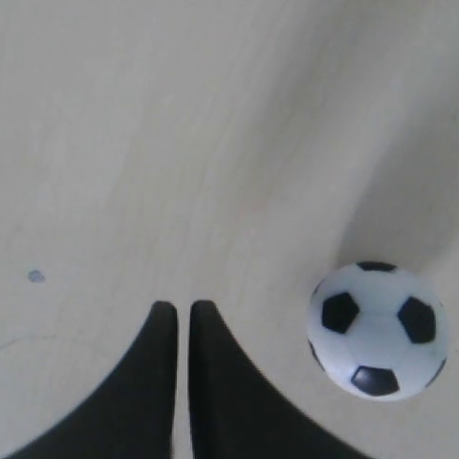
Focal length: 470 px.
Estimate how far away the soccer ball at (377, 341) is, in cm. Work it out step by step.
Physical size: about 3.4 cm
Edges: (377, 262), (377, 400)
Size in the image = 400 - 262 = 138 px
Depth = focal length * physical size / size in the image = 470 * 3.4 / 138 = 11.6 cm
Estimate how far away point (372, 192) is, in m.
0.14
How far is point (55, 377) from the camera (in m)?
0.15
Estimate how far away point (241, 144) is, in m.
0.14
